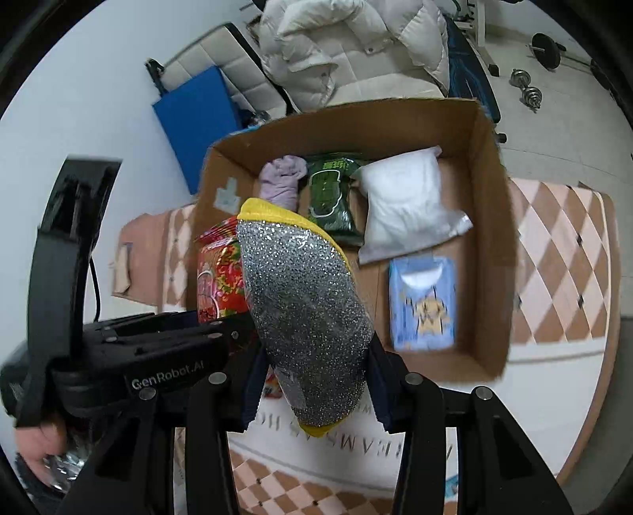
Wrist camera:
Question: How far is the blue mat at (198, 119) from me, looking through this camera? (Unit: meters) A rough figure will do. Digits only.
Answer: 0.67

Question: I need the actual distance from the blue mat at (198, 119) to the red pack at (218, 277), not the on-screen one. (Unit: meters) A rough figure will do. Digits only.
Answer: 0.81

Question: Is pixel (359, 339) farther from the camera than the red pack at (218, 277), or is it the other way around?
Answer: red pack at (218, 277)

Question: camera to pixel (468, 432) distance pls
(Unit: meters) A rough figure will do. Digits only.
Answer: 0.05

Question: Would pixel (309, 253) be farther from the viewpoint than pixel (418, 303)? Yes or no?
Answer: No.

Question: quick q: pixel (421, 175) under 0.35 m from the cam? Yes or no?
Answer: Yes.

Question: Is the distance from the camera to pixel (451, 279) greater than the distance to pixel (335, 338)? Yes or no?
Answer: Yes.

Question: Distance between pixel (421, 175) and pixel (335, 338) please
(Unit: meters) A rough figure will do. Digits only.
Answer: 0.20

